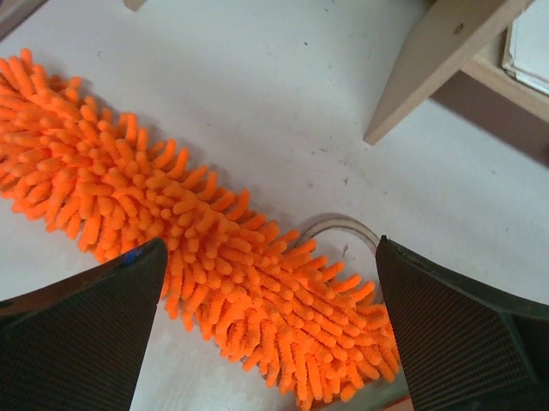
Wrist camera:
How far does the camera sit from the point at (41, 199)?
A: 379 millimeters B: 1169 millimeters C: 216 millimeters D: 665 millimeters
C
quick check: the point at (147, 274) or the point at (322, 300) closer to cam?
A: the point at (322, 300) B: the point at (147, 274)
B
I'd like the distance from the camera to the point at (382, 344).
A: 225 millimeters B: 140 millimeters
A
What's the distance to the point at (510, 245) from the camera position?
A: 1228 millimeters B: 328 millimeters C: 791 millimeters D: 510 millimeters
B
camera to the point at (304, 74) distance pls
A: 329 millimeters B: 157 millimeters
A
